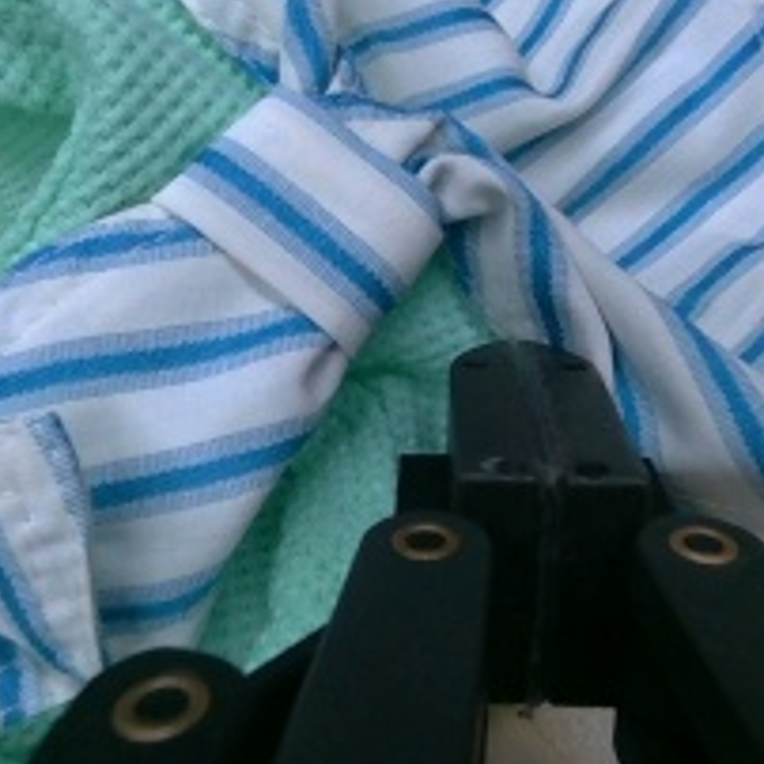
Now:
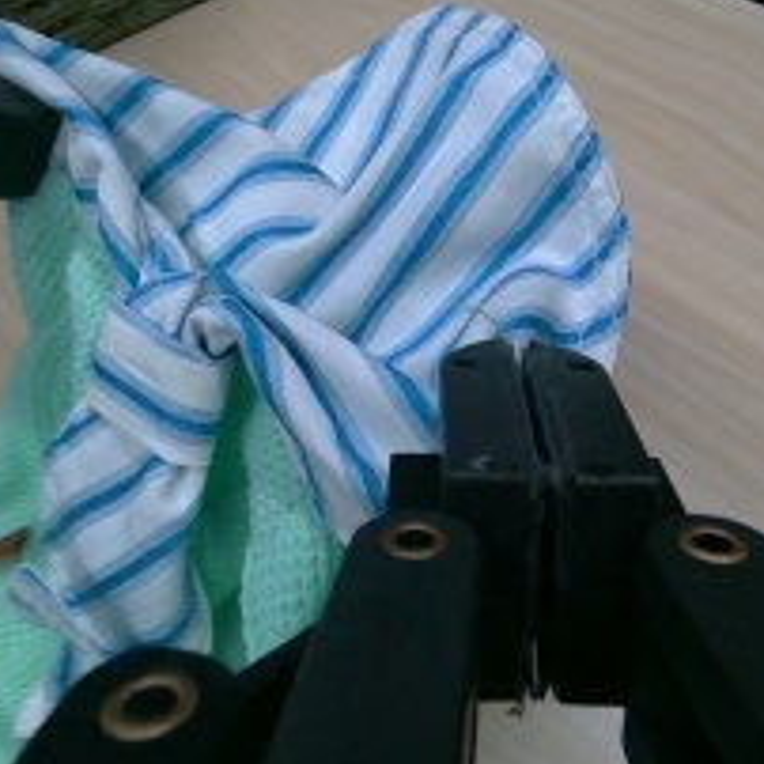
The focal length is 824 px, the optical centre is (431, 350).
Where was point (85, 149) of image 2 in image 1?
moved
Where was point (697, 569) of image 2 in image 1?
on the gripper
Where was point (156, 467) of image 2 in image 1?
moved
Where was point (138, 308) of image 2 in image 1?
moved
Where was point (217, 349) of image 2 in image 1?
moved
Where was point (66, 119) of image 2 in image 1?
out of view
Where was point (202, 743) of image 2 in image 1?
on the gripper
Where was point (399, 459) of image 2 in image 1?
on the gripper
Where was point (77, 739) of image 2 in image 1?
on the gripper
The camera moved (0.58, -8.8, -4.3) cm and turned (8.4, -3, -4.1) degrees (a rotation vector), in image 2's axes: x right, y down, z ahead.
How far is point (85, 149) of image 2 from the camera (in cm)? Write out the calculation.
Match in image 1: it moved, so can't triangulate
Depth: about 12.9 cm
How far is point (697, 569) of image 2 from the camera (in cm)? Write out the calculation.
Match in image 1: it moves with the camera, so can't triangulate
Depth: about 6.8 cm
